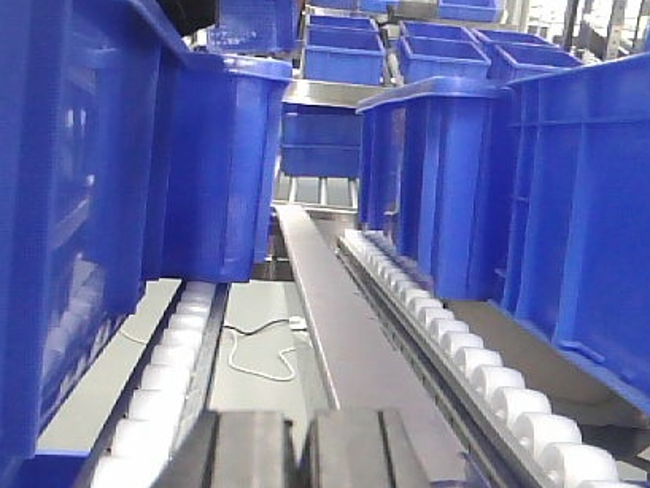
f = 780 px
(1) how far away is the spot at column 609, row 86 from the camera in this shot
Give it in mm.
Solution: Close to 419 millimetres.
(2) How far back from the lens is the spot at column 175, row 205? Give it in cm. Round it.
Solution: Somewhere near 58 centimetres.
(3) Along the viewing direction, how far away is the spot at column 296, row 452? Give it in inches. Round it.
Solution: It's about 4 inches away.
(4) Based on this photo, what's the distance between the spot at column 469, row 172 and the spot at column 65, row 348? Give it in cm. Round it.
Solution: That's roughly 39 centimetres.
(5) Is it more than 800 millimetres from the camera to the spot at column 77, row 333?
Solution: No.
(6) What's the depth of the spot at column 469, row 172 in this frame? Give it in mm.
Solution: I'd estimate 614 millimetres.
